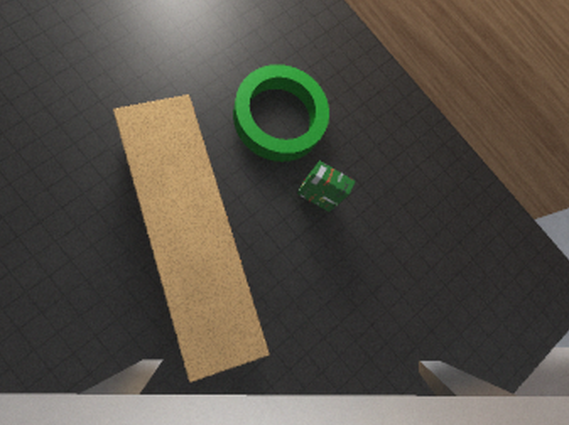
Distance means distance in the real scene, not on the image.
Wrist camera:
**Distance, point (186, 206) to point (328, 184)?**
0.14 m.

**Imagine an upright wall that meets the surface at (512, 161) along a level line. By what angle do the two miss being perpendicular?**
90°.

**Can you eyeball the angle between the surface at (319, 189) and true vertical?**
1°.

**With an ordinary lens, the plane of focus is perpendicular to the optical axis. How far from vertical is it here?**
69°.

